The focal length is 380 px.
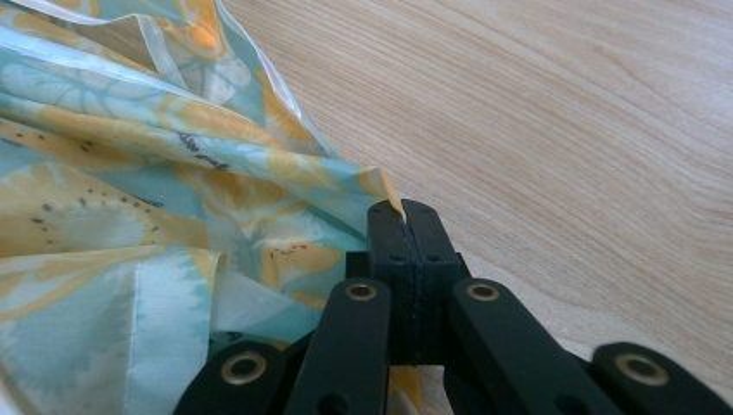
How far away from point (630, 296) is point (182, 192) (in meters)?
0.129

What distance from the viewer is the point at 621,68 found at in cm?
13.8

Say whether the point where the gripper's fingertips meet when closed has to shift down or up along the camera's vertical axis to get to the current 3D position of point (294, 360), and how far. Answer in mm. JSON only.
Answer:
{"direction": "down", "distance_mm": 19}

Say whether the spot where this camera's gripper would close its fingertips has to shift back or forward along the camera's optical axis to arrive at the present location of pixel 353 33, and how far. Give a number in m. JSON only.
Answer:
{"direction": "forward", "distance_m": 0.037}

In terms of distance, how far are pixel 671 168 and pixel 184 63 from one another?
16.8 centimetres

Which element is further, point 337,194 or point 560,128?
point 560,128

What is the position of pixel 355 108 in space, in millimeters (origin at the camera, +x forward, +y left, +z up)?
(135, 4, 36)

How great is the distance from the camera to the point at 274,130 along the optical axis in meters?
0.116

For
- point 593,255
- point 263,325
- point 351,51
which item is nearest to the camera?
point 263,325

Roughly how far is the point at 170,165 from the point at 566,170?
0.122m

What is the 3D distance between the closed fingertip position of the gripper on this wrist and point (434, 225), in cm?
2.6

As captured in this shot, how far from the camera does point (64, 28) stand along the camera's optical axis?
5.44 inches

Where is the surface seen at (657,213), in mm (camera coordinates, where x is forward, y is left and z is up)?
(116, -91, -2)

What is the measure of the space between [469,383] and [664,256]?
0.279 feet

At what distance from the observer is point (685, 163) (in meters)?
0.122

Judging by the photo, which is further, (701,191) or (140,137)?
(701,191)

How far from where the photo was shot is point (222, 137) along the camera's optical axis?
0.102m

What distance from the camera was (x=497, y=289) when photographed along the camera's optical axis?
0.233 ft

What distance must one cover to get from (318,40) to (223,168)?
3.04 inches

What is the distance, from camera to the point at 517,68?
139 mm

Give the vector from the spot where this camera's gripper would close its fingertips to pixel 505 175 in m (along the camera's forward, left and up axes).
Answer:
(0.010, -0.037, 0.017)

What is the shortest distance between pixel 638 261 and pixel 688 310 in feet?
0.056

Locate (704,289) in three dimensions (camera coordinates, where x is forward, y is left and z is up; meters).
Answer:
(0.107, -0.097, -0.024)

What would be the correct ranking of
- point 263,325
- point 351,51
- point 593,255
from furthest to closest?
1. point 351,51
2. point 593,255
3. point 263,325

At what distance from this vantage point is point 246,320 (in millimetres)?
83

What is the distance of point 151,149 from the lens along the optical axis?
0.325 ft

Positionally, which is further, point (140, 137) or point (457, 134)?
point (457, 134)
